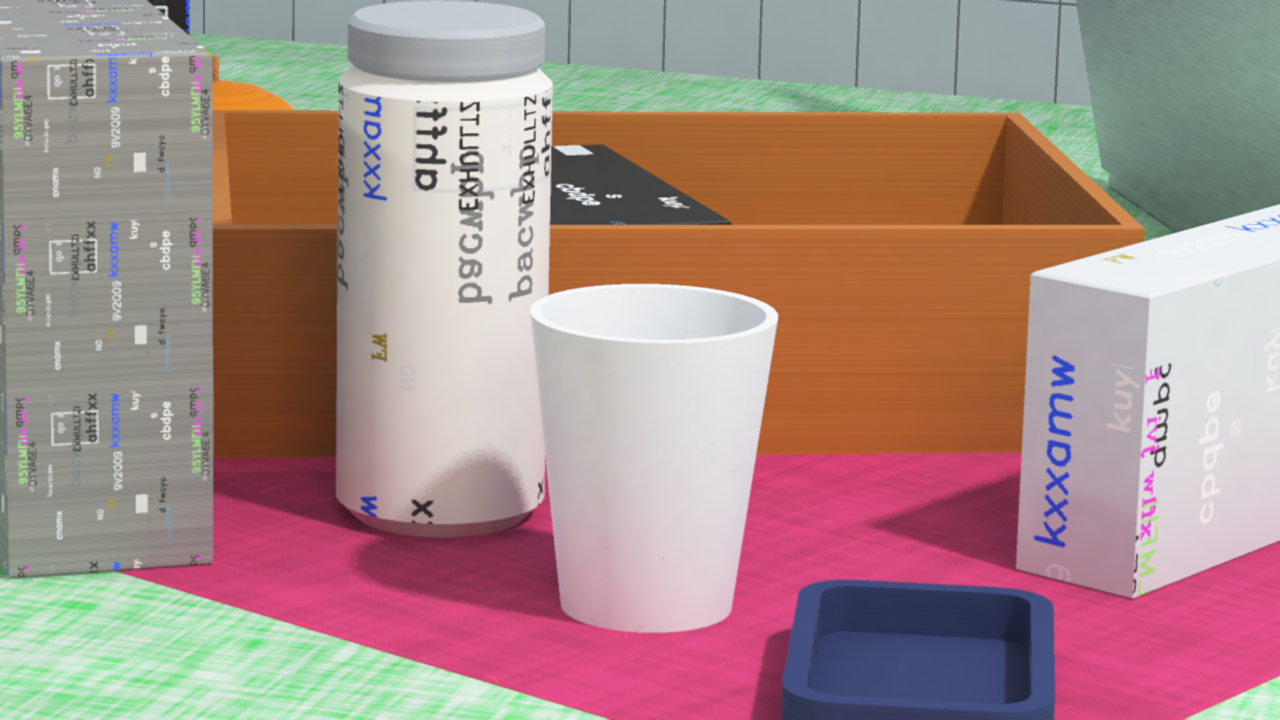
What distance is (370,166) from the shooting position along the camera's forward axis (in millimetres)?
1185

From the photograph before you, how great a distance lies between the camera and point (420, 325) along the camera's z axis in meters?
1.19

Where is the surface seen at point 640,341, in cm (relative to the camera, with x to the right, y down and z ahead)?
(0.0, -0.5, 109.7)

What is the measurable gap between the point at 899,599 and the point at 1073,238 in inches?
8.79

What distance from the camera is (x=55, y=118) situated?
1.13 metres

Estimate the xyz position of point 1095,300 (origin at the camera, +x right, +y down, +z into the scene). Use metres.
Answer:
(0.131, -0.017, 1.157)

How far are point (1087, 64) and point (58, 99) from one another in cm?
69.5

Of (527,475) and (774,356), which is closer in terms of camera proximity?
(527,475)

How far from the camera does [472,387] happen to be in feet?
3.92

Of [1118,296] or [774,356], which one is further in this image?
[774,356]

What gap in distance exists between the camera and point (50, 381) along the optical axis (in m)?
1.15

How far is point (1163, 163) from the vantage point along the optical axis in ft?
5.40

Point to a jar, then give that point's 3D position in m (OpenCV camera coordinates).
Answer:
(441, 266), at (-0.058, -0.027, 1.184)

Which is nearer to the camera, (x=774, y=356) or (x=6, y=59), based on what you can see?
(x=6, y=59)

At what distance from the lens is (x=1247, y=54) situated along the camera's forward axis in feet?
4.93

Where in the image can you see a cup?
(650,447)

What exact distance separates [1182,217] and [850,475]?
15.46 inches

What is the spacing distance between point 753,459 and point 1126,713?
13.3cm

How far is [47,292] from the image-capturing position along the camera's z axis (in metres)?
1.14
